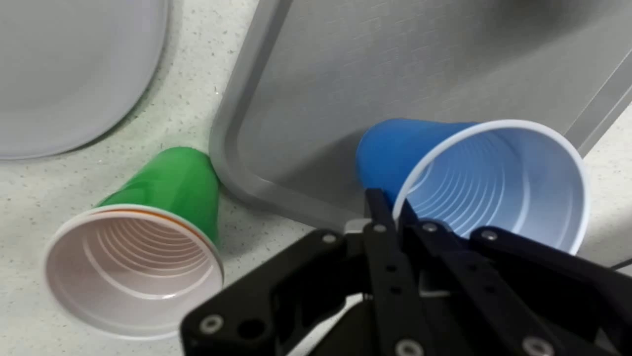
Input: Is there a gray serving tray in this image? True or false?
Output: True
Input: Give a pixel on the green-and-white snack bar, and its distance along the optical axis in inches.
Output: No green-and-white snack bar in this image
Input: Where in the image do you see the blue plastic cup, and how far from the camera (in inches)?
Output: [499, 173], 7.3 inches
